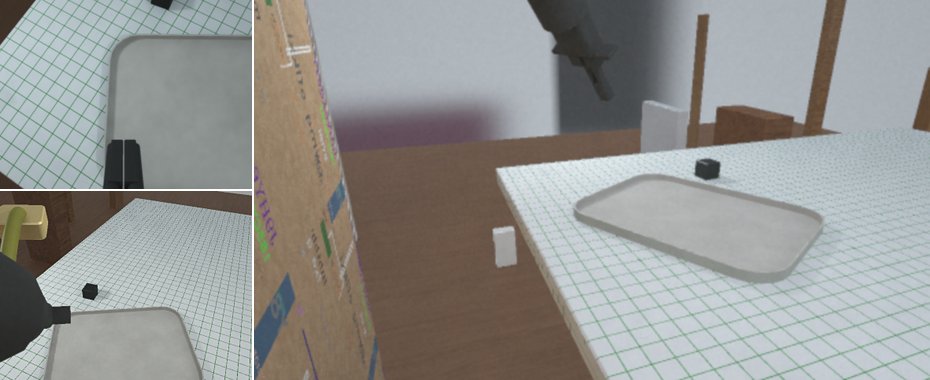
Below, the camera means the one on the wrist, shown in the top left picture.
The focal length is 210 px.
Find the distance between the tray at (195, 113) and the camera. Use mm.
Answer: 309 millimeters.
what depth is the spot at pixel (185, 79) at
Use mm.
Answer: 322 millimeters.
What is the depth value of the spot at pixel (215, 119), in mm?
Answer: 306 millimeters.
